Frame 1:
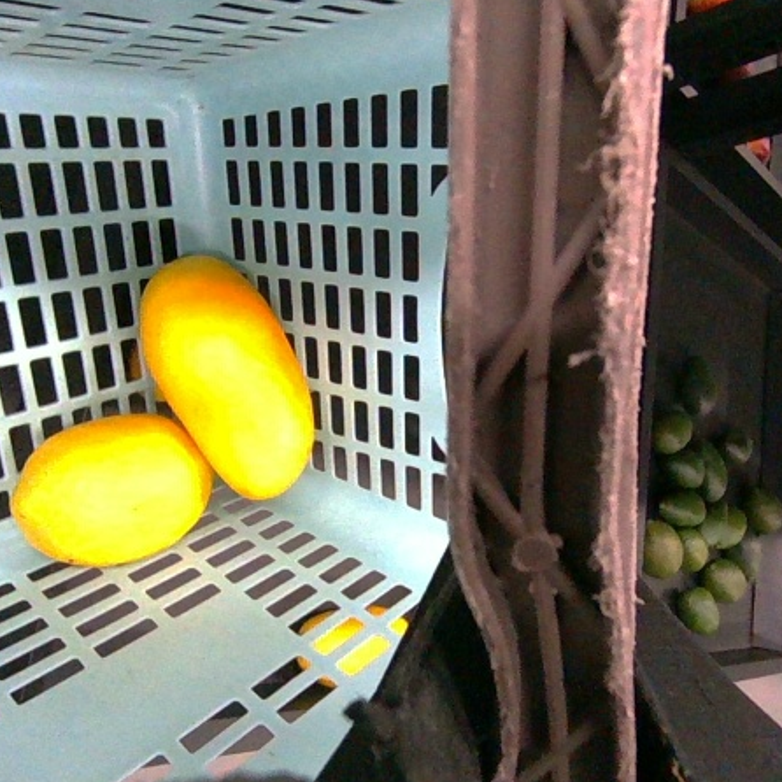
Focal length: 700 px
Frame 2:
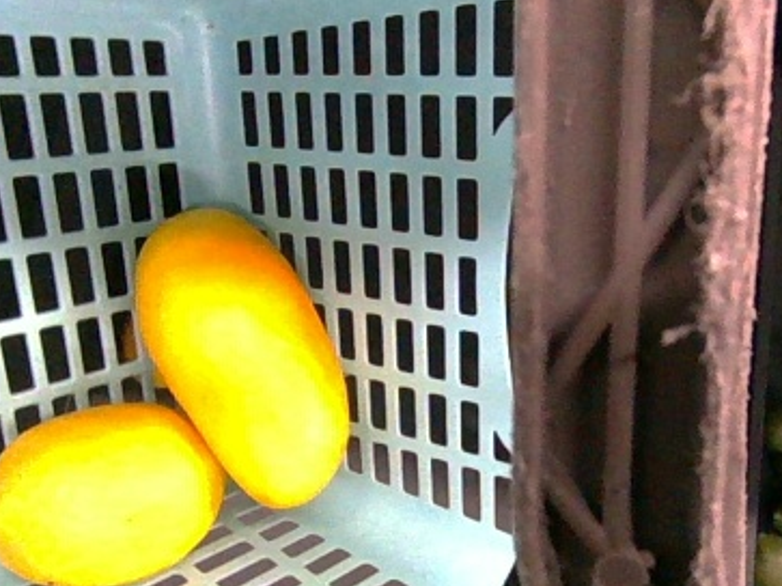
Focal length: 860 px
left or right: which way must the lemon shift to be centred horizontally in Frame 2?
right
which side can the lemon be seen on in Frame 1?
left
